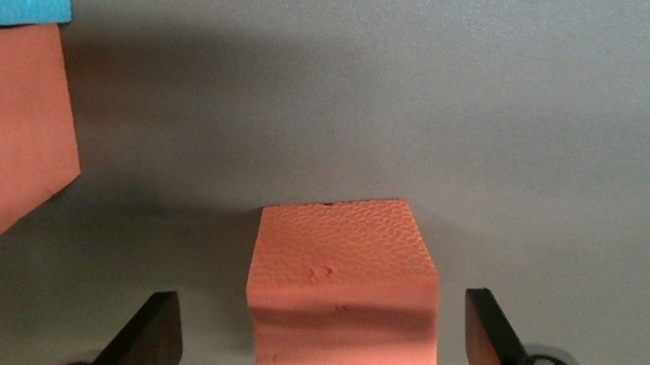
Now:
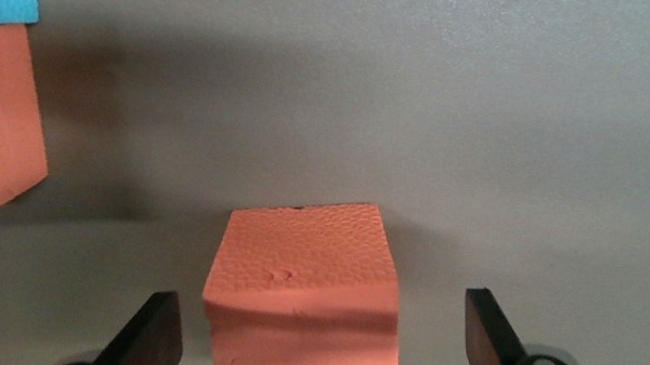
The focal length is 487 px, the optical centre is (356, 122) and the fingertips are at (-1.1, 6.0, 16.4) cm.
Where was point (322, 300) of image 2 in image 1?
[364, 296]
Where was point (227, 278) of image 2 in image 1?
[268, 274]
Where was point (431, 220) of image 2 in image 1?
[460, 215]
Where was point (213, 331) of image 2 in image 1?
[255, 327]
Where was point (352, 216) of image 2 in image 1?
[383, 212]
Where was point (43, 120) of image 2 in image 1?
[75, 119]
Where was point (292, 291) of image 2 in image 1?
[334, 287]
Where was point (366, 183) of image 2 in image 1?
[395, 178]
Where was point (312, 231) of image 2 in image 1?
[346, 227]
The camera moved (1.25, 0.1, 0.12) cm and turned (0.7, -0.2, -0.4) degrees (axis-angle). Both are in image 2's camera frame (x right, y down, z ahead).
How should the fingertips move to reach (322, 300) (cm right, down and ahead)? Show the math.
Same point in image 1: (364, 296)
Lens distortion: small
With the camera's turn undone = (364, 296) rotated by (-0.7, 0.2, 0.4) degrees = (364, 303)
Parallax in x = 364 - 322 = 42 px
Pixels from centre = 364 - 356 = 8 px
Depth = (focal length * move right - pixels from centre * move ahead) / parallax = (487 * 1.25 - 8 * 0.12) / 42 = (608.75 - 0.96) / 42 = 607.79 / 42 = 14.5 cm
Right of the camera = (x - centre x) * depth / focal length = (322 - 356) * 14.5 / 487 = -1.0 cm
Down from the camera = (y - centre y) * depth / focal length = (300 - 122) * 14.5 / 487 = 5.3 cm
Offset = (right, down, depth) - fingertips = (-1.0, 5.3, 14.5) - (-1.1, 6.0, 16.4) = (0.1, -0.7, -1.9) cm
If I closed now, would that point be between the fingertips? yes
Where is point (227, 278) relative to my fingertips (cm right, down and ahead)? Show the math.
Same point in image 1: (268, 274)
Lens distortion: small
With the camera's turn undone = (268, 274) rotated by (-0.7, 0.2, 0.4) degrees = (268, 280)
Parallax in x = 268 - 227 = 41 px
Pixels from centre = 268 - 356 = -88 px
Depth = (focal length * move right - pixels from centre * move ahead) / parallax = (487 * 1.25 - (-88) * 0.12) / 41 = (608.75 - (-10.56)) / 41 = 619.31 / 41 = 15.1 cm
Right of the camera = (x - centre x) * depth / focal length = (227 - 356) * 15.1 / 487 = -4.0 cm
Down from the camera = (y - centre y) * depth / focal length = (278 - 122) * 15.1 / 487 = 4.8 cm
Offset = (right, down, depth) - fingertips = (-4.0, 4.8, 15.1) - (-1.1, 6.0, 16.4) = (-2.9, -1.2, -1.3) cm
If I closed now, would that point be between the fingertips? maybe
